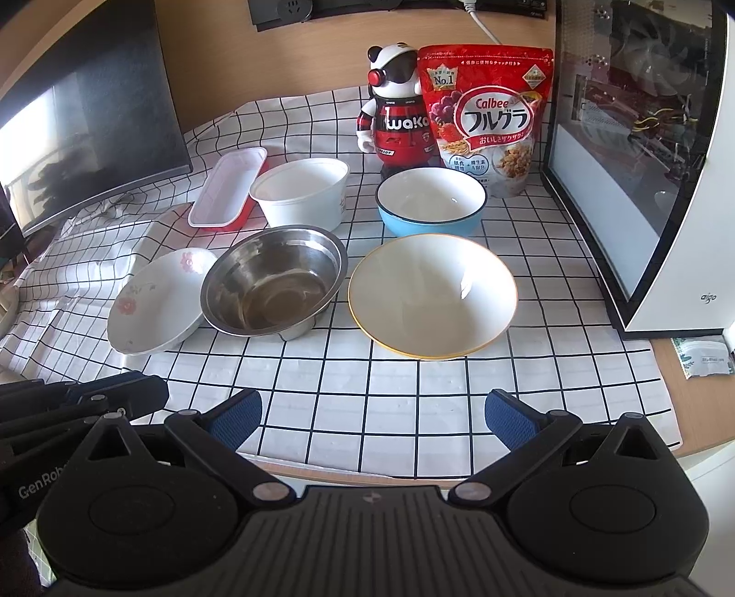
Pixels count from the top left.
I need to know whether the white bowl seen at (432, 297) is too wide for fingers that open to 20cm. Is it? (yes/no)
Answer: No.
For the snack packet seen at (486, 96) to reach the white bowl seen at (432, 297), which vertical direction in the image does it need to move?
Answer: Down.
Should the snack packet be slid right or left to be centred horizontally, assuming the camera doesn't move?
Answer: Left.
